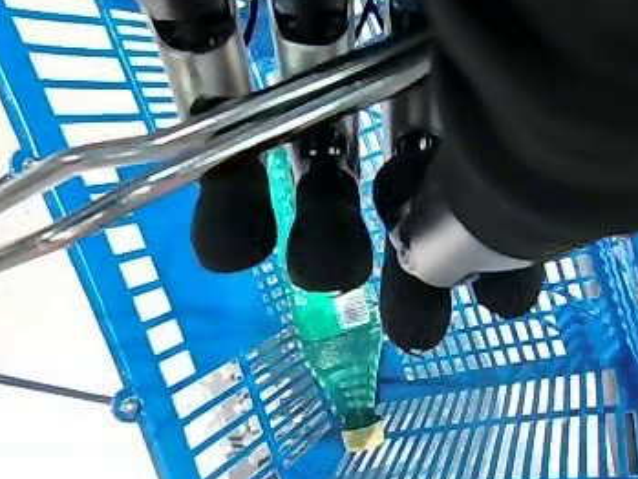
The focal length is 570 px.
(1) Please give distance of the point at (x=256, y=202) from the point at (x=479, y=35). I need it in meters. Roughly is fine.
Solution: 0.07 m.
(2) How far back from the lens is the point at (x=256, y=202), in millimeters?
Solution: 126 mm.
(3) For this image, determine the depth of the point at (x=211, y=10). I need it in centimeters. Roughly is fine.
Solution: 10 cm.
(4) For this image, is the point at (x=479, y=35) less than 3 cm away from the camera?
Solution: No.
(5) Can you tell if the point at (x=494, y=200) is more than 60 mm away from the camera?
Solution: Yes.
